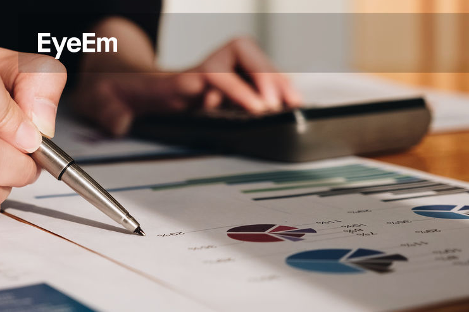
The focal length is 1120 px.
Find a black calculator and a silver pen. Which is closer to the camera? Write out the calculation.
Black calculator: at (296, 131), depth ≈ 56.2 cm
Silver pen: at (47, 146), depth ≈ 45.4 cm
Depths: 45.4 < 56.2
Closer: silver pen
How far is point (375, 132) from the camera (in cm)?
58.6
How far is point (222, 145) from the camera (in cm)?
61.0
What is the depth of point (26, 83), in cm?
46.0
